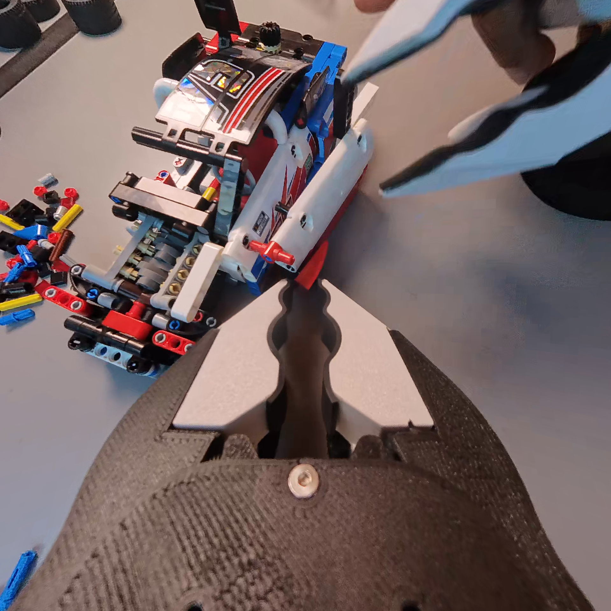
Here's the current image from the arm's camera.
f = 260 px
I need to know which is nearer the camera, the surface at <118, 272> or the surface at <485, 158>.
I'd say the surface at <485, 158>.

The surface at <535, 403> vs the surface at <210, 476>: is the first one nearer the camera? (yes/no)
No.

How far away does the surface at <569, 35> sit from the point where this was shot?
Close to 265mm.

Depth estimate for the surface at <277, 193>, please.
133mm.

